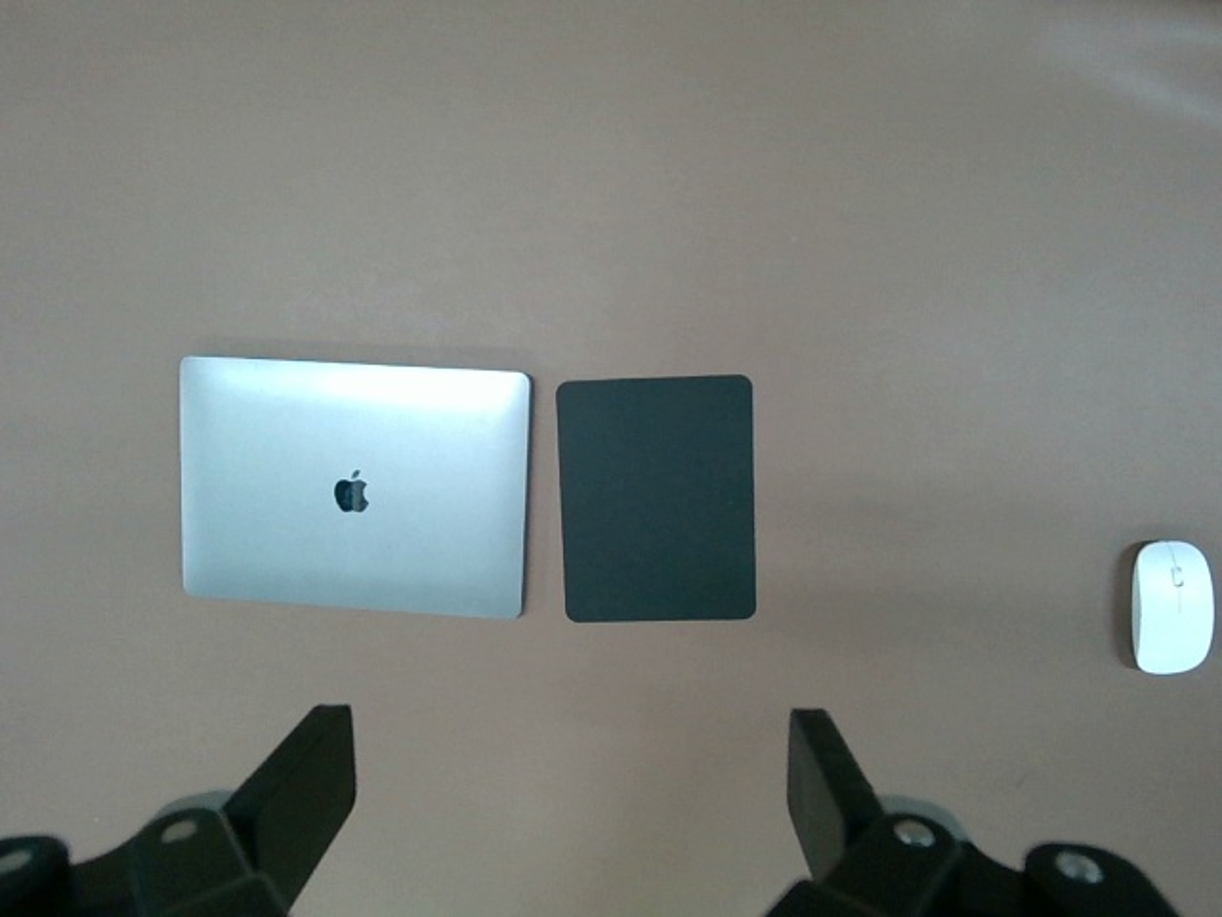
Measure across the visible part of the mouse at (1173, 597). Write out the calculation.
Physical size ≈ 11.0 cm
Edges: (1173, 541), (1173, 673)
Apparent size = 673 - 541 = 132 px
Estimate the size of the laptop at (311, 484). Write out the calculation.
Physical size ≈ 30.5 cm
Edges: (182, 478), (525, 496)
Apparent size = √((525 - 182)² + (496 - 478)²) = 343 px
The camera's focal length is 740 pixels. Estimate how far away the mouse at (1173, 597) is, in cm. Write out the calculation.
Distance from the camera = focal length · physical size / apparent size = 740 · 11.0 / 132 = 61.7 cm
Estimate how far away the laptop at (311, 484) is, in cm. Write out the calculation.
Distance from the camera = focal length · physical size / apparent size = 740 · 30.5 / 343 = 65.8 cm
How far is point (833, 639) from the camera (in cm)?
63.5
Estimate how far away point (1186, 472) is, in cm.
60.9
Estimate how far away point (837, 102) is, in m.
0.591
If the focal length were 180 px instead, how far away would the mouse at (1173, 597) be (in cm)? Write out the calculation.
Distance from the camera = focal length · physical size / apparent size = 180 · 11.0 / 132 = 15.0 cm
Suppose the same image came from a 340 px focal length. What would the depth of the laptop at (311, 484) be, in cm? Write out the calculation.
Distance from the camera = focal length · physical size / apparent size = 340 · 30.5 / 343 = 30.2 cm
